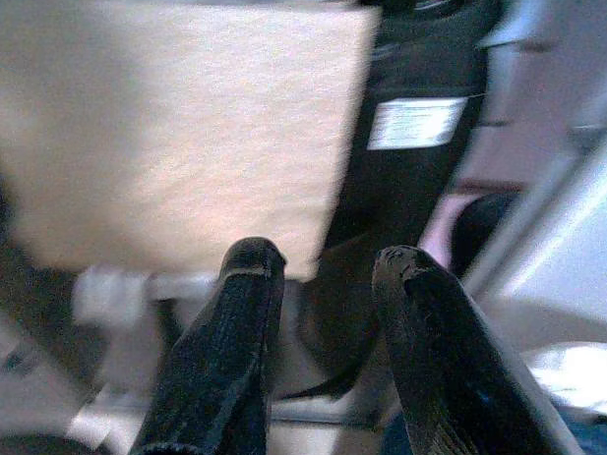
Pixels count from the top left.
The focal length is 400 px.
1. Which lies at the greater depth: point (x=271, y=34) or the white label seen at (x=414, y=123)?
The white label seen at (x=414, y=123).
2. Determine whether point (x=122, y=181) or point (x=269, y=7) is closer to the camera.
Point (x=269, y=7).
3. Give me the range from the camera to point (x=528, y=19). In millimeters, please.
Roughly 279 mm.
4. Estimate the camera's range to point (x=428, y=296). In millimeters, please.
Roughly 72 mm.
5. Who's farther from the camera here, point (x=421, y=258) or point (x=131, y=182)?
Point (x=131, y=182).
